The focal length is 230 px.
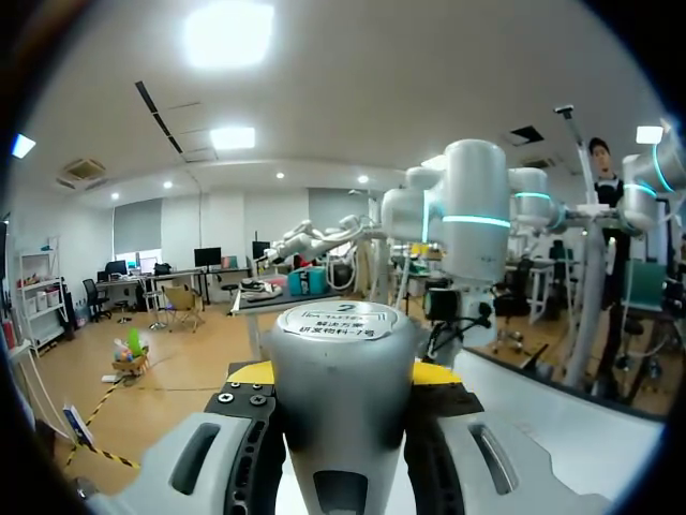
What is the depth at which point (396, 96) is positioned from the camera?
1884 millimetres

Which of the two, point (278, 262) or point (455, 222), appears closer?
point (455, 222)

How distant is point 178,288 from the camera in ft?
8.102

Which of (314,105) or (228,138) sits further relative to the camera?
(228,138)

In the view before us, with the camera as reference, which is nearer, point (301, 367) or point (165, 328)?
point (301, 367)

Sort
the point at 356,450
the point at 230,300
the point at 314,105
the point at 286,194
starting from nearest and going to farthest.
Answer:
the point at 356,450 → the point at 314,105 → the point at 230,300 → the point at 286,194

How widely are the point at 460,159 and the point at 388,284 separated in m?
2.166

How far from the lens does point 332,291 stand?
161.8cm

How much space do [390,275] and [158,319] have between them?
13.026ft

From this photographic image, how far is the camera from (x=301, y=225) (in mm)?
2477

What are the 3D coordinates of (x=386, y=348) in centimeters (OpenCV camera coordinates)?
(1.1, 2.4, 6.3)

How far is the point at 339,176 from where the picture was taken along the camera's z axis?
445.1cm

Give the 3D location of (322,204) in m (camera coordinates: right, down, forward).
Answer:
(-0.616, -1.414, 5.086)

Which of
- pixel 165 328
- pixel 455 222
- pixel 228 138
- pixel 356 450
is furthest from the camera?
pixel 165 328

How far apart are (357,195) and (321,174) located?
136.3 cm

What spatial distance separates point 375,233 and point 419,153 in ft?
7.992

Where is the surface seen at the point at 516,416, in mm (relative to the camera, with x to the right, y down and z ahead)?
(311, 281, 262)

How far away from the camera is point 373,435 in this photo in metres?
0.062

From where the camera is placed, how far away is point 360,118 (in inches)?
94.53

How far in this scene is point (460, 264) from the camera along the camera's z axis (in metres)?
0.262

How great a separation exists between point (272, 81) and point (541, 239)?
438.1 centimetres

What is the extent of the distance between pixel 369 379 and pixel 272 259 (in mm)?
1598

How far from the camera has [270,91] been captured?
166.0 centimetres
